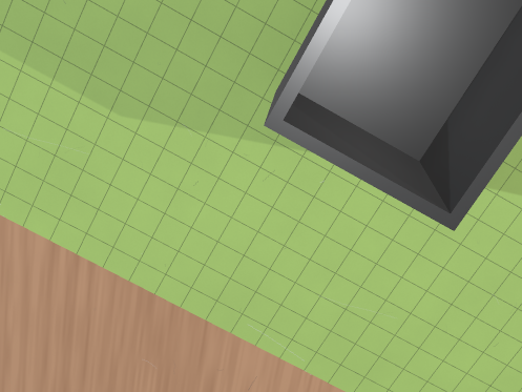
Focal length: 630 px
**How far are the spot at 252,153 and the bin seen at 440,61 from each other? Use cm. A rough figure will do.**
around 11 cm

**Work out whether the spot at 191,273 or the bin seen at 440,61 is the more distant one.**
the spot at 191,273

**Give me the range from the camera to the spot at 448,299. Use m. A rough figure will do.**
around 0.36 m

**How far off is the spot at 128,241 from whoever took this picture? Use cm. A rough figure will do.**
around 37 cm

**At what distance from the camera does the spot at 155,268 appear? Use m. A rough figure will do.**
around 0.37 m

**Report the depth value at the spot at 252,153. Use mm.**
around 343 mm

